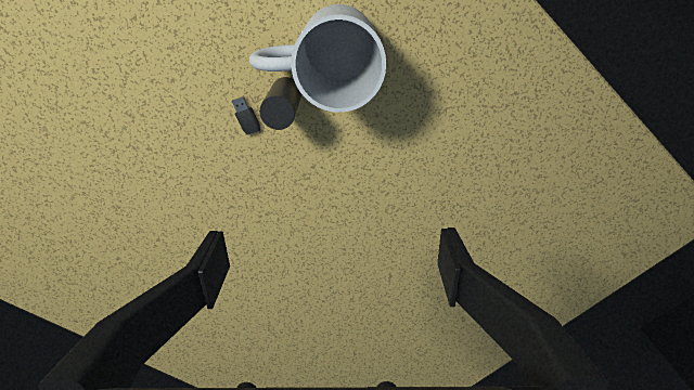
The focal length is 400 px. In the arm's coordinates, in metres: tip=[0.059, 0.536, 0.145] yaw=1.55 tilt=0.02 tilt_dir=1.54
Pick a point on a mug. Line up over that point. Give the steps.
Mug: at (331, 60)
Where the gripper would land: (337, 96)
Error right in the image ~ -0.004 m
Error up in the image ~ 0.035 m
Image right, in the arm's axes = (cos(yaw), sin(yaw)) = (cos(1.55), sin(1.55)) = (0.021, 1.000)
Image up, in the arm's axes = (-sin(yaw), cos(yaw)) = (-1.000, 0.021)
Move = error right * image right + error up * image up = -0.004 * (0.021, 1.000) + 0.035 * (-1.000, 0.021) = (-0.035, -0.003) m
Target = tip + move = (0.059, 0.536) + (-0.035, -0.003) = (0.024, 0.533) m
Length of the move = sqrt((-0.035)**2 + (-0.003)**2) = 0.035 m
Already lined up (within 0.02 m)? 0.035 >= 0.02, so no
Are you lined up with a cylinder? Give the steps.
Cylinder: at (280, 104)
Where the gripper would land: (337, 96)
Error right in the image ~ -0.043 m
Error up in the image ~ 0.013 m
Image right, in the arm's axes = (cos(yaw), sin(yaw)) = (cos(1.55), sin(1.55)) = (0.021, 1.000)
Image up, in the arm's axes = (-sin(yaw), cos(yaw)) = (-1.000, 0.021)
Move = error right * image right + error up * image up = -0.043 * (0.021, 1.000) + 0.013 * (-1.000, 0.021) = (-0.014, -0.043) m
Target = tip + move = (0.059, 0.536) + (-0.014, -0.043) = (0.045, 0.493) m
Length of the move = sqrt((-0.014)**2 + (-0.043)**2) = 0.045 m
Lined up (within 0.02 m)? 0.045 >= 0.02, so no
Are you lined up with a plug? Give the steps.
Plug: at (245, 116)
Where the gripper would land: (337, 96)
Error right in the image ~ -0.087 m
Error up in the image ~ -0.014 m
Image right, in the arm's axes = (cos(yaw), sin(yaw)) = (cos(1.55), sin(1.55)) = (0.021, 1.000)
Image up, in the arm's axes = (-sin(yaw), cos(yaw)) = (-1.000, 0.021)
Move = error right * image right + error up * image up = -0.087 * (0.021, 1.000) + (-0.014) * (-1.000, 0.021) = (0.012, -0.087) m
Target = tip + move = (0.059, 0.536) + (0.012, -0.087) = (0.071, 0.449) m
Length of the move = sqrt(0.012**2 + (-0.087)**2) = 0.088 m
Lined up (within 0.02 m)? 0.088 >= 0.02, so no
